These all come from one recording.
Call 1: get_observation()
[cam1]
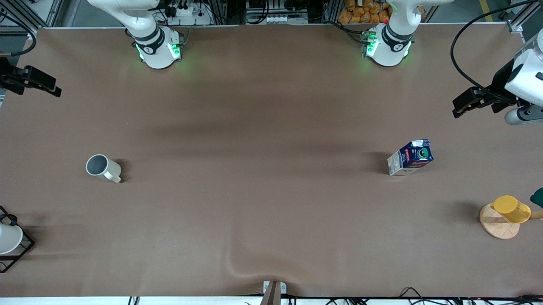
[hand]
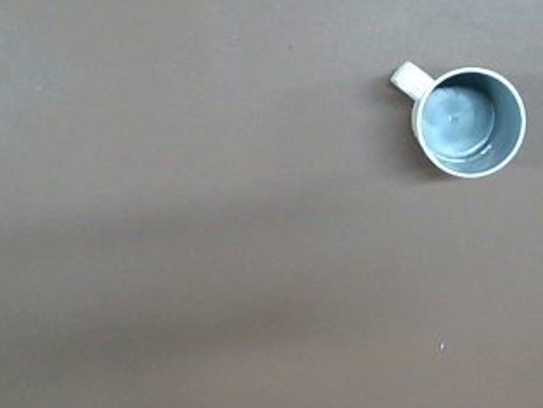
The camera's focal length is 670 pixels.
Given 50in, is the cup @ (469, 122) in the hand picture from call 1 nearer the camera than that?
Yes
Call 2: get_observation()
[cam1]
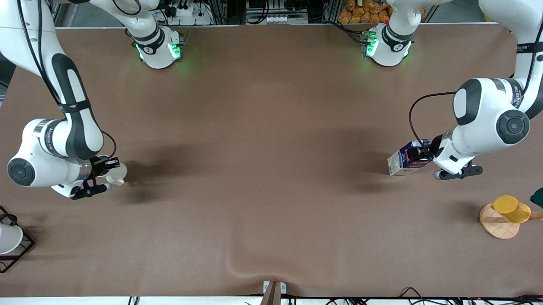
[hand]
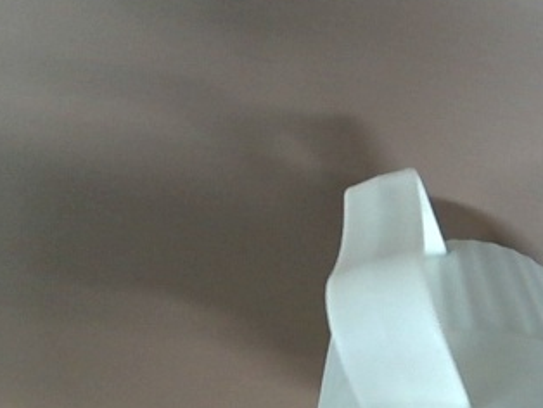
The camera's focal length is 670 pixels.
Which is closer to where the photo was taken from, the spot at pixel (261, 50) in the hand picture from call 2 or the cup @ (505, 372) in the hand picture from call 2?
The cup @ (505, 372) in the hand picture from call 2
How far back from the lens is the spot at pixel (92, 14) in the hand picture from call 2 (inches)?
9in
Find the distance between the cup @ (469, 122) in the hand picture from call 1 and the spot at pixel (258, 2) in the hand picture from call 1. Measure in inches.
8in
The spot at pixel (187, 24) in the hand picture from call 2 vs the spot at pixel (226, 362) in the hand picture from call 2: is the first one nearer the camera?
Yes
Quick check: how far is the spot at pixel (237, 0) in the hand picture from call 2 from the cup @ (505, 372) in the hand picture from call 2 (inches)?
6in
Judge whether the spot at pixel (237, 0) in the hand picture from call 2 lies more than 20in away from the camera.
No
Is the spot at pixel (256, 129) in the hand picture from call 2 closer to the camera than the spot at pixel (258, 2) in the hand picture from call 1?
Yes
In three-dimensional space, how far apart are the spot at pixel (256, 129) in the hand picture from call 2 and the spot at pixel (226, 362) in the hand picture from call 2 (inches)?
4in
